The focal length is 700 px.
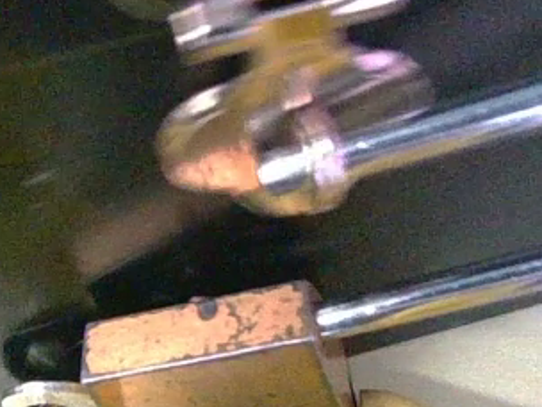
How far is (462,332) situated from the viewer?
0.110 metres

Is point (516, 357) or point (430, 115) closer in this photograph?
point (430, 115)

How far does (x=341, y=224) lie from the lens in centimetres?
8.0

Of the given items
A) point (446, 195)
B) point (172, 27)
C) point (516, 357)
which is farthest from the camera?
point (516, 357)

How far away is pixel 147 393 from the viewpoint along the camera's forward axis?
2.97 inches

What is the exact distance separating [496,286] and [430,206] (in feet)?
0.038

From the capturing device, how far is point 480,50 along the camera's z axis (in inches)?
2.49

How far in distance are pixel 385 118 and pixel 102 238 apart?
0.031m

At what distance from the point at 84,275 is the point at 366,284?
3.6 centimetres

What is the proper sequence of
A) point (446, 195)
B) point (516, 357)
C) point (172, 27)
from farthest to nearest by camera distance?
point (516, 357) → point (446, 195) → point (172, 27)

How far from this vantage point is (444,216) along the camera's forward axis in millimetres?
84

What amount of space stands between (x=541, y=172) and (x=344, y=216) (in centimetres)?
2.4

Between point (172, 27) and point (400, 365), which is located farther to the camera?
point (400, 365)

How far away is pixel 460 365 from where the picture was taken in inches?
4.21

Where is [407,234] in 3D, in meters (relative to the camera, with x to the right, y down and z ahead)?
(0.016, 0.004, 0.085)

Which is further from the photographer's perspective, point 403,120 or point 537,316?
point 537,316

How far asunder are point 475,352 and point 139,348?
56 millimetres

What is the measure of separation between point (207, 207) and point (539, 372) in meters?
0.062

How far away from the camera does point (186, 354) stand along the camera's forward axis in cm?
7.3

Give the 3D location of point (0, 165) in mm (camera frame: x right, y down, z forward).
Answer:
(-24, -3, 61)

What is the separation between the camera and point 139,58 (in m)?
0.056

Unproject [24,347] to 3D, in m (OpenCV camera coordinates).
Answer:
(-0.030, 0.017, 0.083)

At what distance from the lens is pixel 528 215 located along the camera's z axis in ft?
0.287
